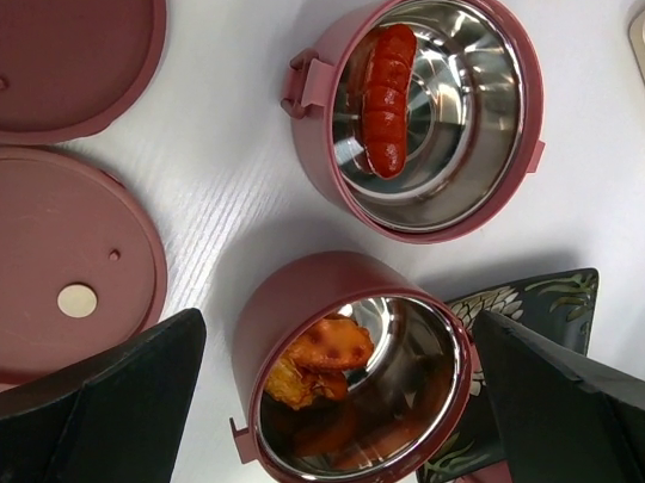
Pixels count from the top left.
Input: Would the red lid located at (x=63, y=47) survive a crop that discards everything to the left of the gripper?
Output: no
Input: If the camera pans right, does the red lid located at (x=63, y=47) leave the frame later or earlier than whatever is at the centre right now?
Output: earlier
